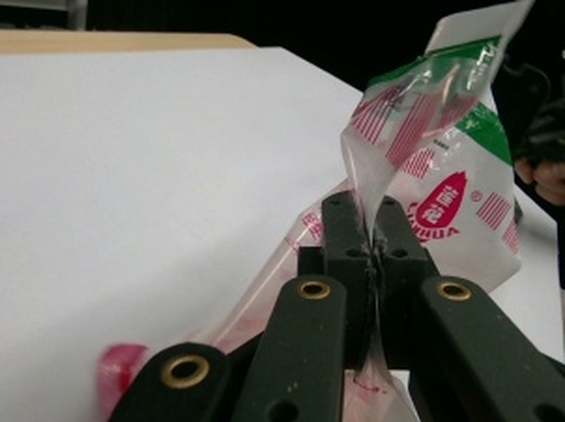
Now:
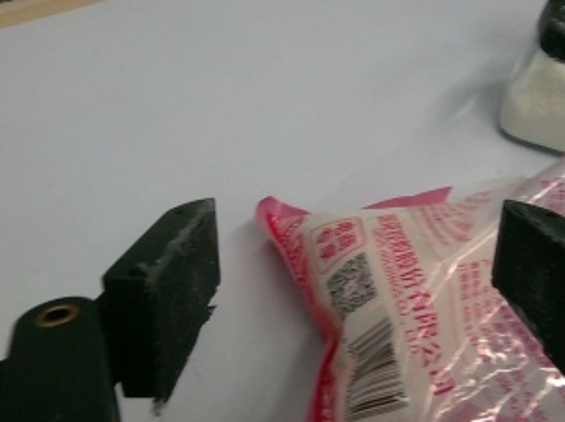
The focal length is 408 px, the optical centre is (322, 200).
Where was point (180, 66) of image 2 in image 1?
[39, 146]
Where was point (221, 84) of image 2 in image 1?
[88, 175]
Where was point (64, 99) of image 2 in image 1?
out of view
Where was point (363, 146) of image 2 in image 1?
[246, 262]
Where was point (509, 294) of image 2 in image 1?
on the gripper
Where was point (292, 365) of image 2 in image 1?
out of view
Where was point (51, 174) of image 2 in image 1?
out of view
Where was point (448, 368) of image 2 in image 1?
out of view
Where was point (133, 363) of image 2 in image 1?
on the gripper
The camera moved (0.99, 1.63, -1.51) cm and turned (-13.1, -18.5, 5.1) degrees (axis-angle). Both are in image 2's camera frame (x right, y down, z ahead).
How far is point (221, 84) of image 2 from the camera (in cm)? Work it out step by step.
Match in image 1: (88, 175)
Lens distortion: small
Corrected for the turn = (88, 175) rotated by (13.1, 18.5, -5.1) degrees = (231, 101)
Shift in y = 101 - 84 = 17 px
Pixels from centre = 101 - 200 = -99 px
Depth = (focal length * move down - pixels from centre * move ahead) / shift = (408 * 1.63 - (-99) * (-1.51)) / 17 = (665.04 - 149.49) / 17 = 515.55 / 17 = 30.3 cm
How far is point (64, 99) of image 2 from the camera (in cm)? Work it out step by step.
Match in image 1: out of view, so can't triangulate
Depth by eye: about 28.2 cm
